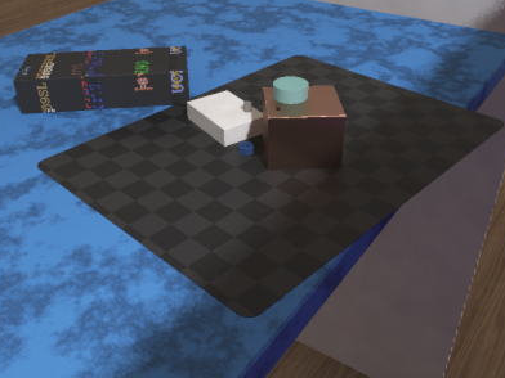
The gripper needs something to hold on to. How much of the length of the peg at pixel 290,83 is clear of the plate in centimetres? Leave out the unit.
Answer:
1.2
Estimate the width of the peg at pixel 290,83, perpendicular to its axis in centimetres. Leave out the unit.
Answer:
3.0
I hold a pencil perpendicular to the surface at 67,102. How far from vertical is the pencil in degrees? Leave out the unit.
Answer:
90
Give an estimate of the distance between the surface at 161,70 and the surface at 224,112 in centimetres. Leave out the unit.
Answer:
9.0
